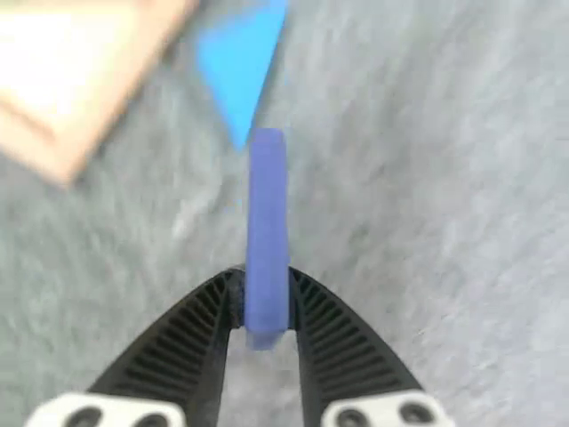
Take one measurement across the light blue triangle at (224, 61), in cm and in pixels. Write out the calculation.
Physical size ≈ 2.5 cm
Edge pixels: (196, 53), (267, 75)
Size in pixels = √((267 − 196)² + (75 − 53)²) = 74 px
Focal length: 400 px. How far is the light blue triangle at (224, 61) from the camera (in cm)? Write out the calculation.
Distance = focal length × physical size ÷ size in pixels = 400 × 2.5 ÷ 74 = 13.5 cm
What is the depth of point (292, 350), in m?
0.202
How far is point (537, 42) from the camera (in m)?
0.187
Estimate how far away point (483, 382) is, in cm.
26.8
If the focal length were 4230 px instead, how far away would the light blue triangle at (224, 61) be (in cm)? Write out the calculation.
Distance = focal length × physical size ÷ size in pixels = 4230 × 2.5 ÷ 74 = 142.9 cm
